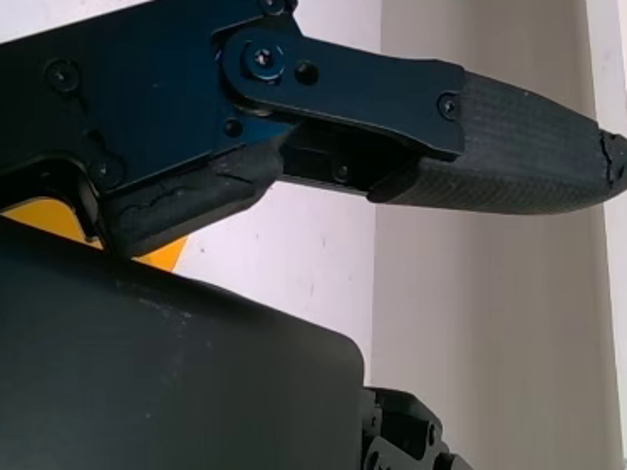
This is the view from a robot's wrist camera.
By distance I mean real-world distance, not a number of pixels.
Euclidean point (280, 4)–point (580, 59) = 923 mm
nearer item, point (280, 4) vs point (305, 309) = Point (280, 4)
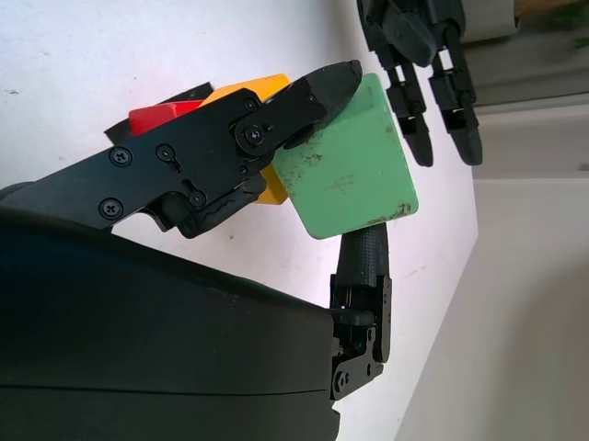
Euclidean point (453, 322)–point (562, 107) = 1833 mm
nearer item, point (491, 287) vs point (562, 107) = Point (491, 287)
